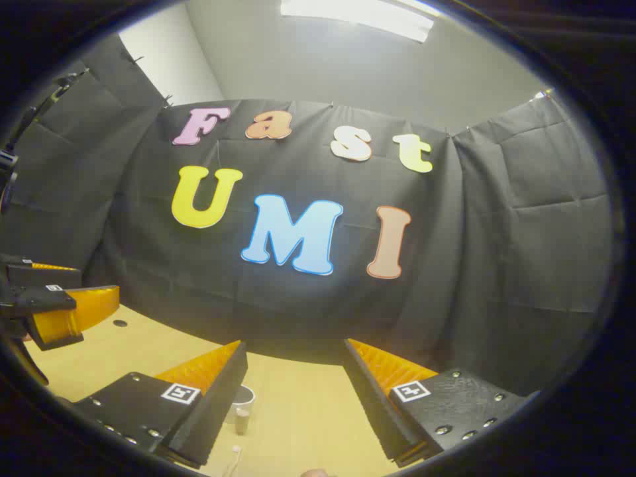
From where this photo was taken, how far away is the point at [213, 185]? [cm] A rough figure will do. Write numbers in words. eighty-one centimetres
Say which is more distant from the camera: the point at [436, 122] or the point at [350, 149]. the point at [436, 122]
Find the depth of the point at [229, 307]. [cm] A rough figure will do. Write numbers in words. seventy centimetres
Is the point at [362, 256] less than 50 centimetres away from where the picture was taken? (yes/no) no
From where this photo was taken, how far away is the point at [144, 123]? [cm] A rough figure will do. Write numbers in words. seventy-three centimetres
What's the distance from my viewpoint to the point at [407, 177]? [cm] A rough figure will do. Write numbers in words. eighty-five centimetres
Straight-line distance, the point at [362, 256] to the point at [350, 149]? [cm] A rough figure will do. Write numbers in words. fifty-four centimetres
